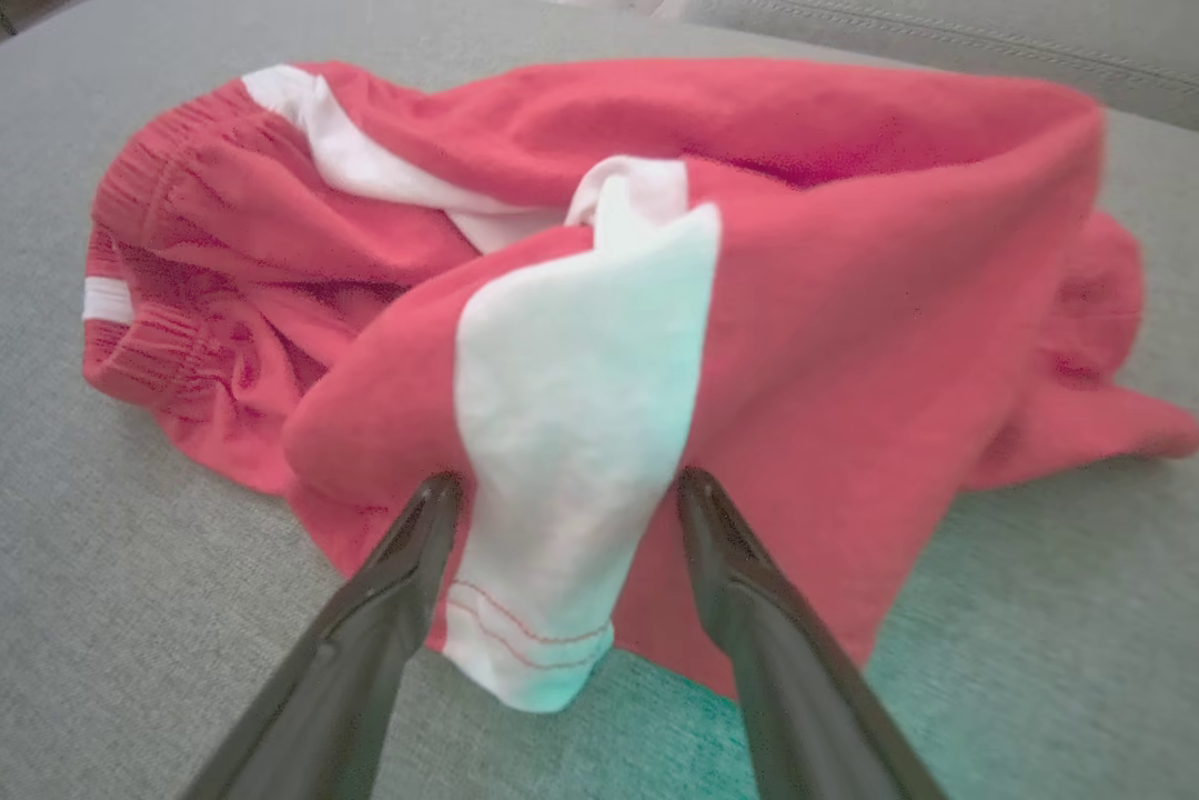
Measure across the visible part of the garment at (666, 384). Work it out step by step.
Actual size ≈ 24.9 cm
Edge pixels: (101, 391), (1112, 380)
Size in the image = √((1112 − 101)² + (391 − 380)²) = 1011 px
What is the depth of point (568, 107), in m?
0.127
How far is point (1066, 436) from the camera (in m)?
0.113
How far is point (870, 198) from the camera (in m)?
0.090
